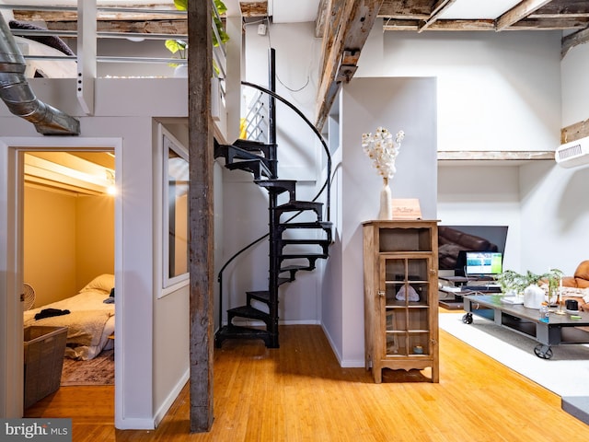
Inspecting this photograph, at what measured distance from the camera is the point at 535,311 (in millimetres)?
3861

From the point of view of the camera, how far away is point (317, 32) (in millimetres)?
4988

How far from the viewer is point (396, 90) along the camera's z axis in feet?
11.3

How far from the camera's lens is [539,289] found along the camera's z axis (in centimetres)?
411

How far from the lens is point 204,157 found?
7.59 feet

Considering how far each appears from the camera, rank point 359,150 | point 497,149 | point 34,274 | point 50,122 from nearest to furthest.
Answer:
point 50,122, point 359,150, point 34,274, point 497,149

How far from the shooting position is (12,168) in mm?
2379

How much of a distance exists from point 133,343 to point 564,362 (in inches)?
161

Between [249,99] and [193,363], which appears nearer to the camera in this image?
[193,363]

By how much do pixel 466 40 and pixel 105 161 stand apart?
6.21 metres

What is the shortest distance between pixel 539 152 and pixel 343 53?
4911 millimetres

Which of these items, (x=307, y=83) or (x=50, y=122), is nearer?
(x=50, y=122)

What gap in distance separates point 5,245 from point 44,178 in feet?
7.05

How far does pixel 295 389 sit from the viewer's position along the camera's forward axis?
2.89 metres

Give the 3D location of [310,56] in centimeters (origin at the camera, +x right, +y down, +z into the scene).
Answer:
(25, -252, 516)

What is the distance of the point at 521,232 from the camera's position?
6.47 metres

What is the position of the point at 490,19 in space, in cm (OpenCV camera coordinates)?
(312, -319, 533)

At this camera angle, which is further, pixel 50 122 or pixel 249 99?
pixel 249 99

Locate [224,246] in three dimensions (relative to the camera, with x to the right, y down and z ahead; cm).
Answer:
(-105, 38, 501)

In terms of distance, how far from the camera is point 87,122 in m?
2.39

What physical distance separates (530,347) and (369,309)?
2.25m

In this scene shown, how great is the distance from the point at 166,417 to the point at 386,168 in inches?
108

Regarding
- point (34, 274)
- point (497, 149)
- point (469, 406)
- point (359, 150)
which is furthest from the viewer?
point (497, 149)
